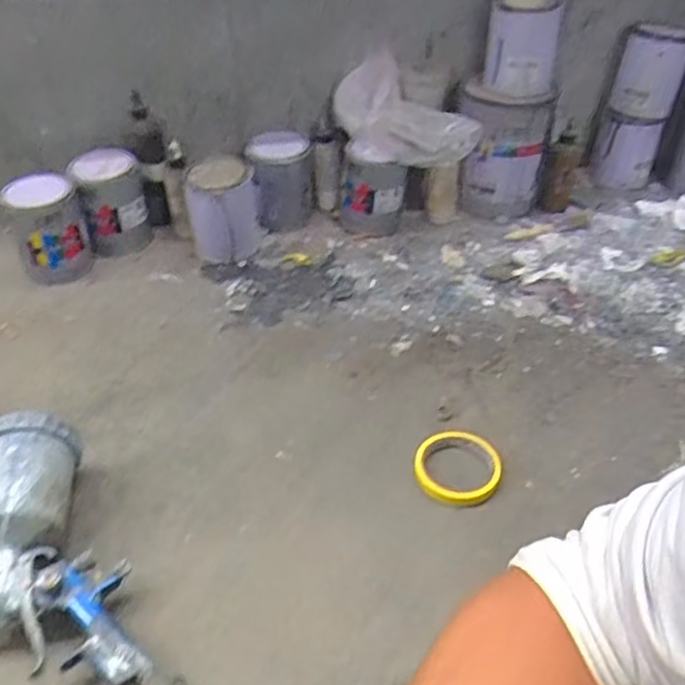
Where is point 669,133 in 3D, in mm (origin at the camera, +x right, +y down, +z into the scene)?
(574, -367, 1178)

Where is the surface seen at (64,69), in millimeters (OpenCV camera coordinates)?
(-420, -412, 1016)

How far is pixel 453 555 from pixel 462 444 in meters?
0.137

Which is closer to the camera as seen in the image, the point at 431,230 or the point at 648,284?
the point at 648,284

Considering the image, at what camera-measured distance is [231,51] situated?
3.375 feet

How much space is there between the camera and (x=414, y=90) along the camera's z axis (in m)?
1.107

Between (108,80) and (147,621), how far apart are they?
2.541 feet

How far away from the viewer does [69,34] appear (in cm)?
97.7

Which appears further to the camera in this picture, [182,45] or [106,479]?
[182,45]

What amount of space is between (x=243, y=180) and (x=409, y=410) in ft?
1.428

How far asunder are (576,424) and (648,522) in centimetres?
55.1

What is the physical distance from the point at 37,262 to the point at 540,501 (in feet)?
2.565

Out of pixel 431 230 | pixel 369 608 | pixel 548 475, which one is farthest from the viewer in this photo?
pixel 431 230

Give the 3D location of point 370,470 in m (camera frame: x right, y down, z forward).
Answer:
(0.032, 0.145, 0.761)

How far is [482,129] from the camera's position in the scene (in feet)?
3.350

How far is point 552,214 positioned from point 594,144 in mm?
156

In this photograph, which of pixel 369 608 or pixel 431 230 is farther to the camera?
pixel 431 230

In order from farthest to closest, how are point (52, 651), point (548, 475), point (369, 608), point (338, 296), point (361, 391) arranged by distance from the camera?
1. point (338, 296)
2. point (361, 391)
3. point (548, 475)
4. point (369, 608)
5. point (52, 651)

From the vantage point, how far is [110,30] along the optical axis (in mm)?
961

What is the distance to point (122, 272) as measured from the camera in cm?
103.9

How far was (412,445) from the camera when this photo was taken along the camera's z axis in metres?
0.781

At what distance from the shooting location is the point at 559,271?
1.030 m

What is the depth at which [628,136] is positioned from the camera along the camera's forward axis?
45.81 inches
